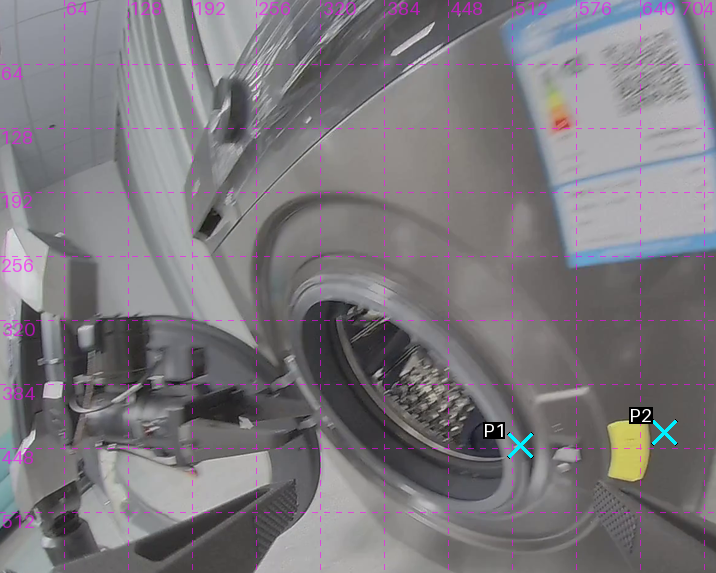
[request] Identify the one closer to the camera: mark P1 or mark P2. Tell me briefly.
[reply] Mark P2 sits closer.
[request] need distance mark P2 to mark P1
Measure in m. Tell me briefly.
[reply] Estimated: 0.107 metres.
